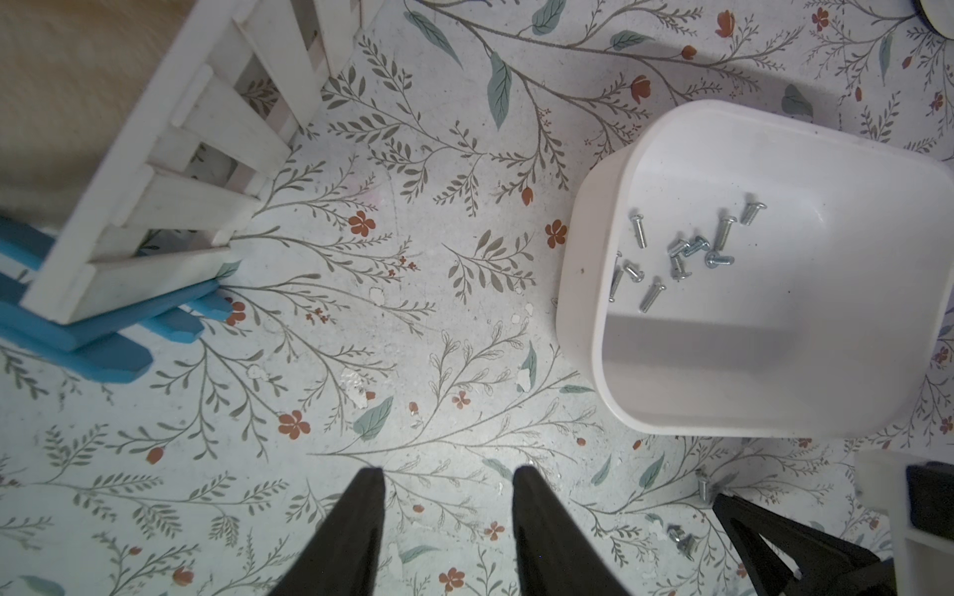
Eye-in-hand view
Question: Relative to the gripper's current aim, how far over and up or down is the screw at [727, 220]?
Answer: right: 19.3 centimeters; up: 2.7 centimeters

Question: How much does the wrist need to advance for the fingertips to be even with the screw at [727, 220]?
Answer: around 17.2 centimeters

